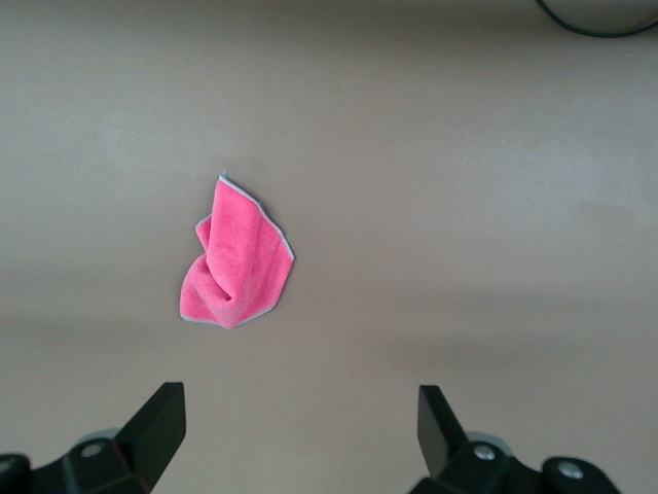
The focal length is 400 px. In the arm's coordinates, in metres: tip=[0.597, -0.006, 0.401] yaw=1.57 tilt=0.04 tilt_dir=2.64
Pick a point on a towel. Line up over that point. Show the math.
Towel: pixel (233, 283)
Where the gripper would land: (316, 267)
Offset right in the image ≈ -0.107 m
Offset up in the image ≈ -0.013 m
Image right, in the arm's axes = (cos(yaw), sin(yaw)) = (cos(1.57), sin(1.57)) = (0.001, 1.000)
Image up, in the arm's axes = (-sin(yaw), cos(yaw)) = (-1.000, 0.001)
Move = offset right × image right + offset up × image up = -0.107 × (0.001, 1.000) + (-0.013) × (-1.000, 0.001) = (0.013, -0.107) m
New position = tip + move = (0.597, -0.006) + (0.013, -0.107) = (0.610, -0.113) m
Distance to move = √(0.013² + (-0.107)²) = 0.108 m
Already lined up (within 0.02 m)? 0.108 ≥ 0.02, so no
